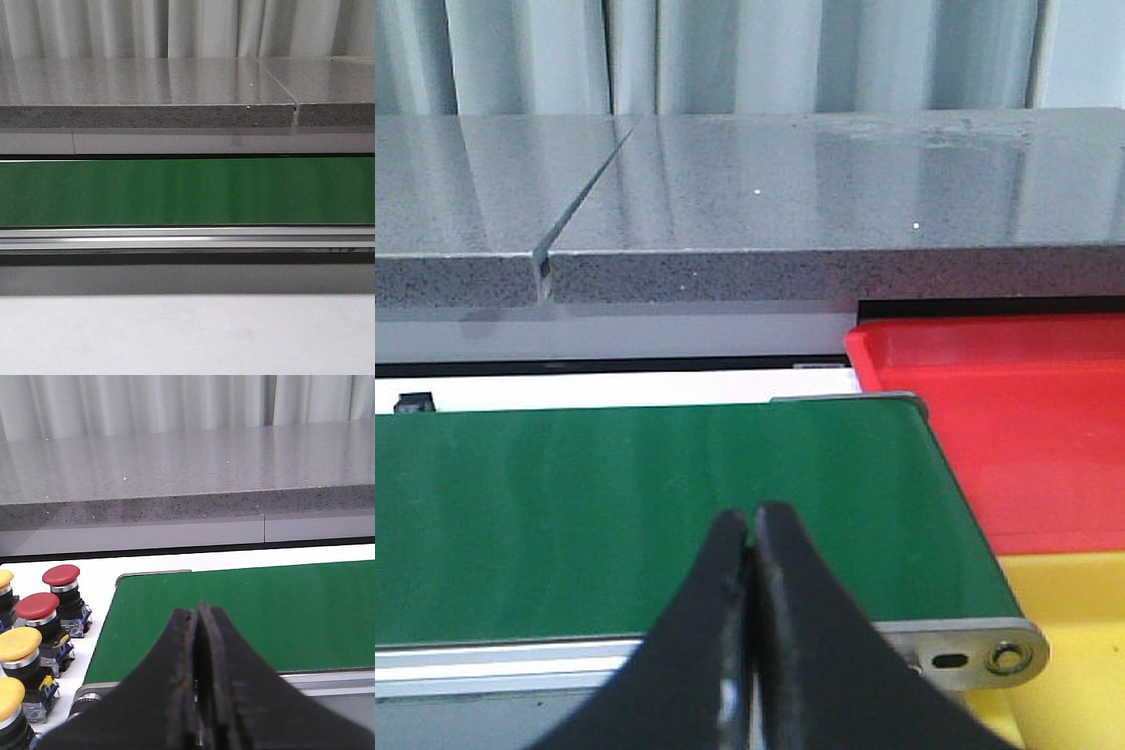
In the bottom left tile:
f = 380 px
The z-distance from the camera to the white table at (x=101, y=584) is 53.3 cm.
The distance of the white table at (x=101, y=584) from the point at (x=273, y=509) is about 26.9 cm.
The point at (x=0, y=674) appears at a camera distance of 39.0 cm.
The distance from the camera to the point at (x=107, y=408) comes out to 95.0 cm.
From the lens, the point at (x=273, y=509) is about 55.5 cm away.
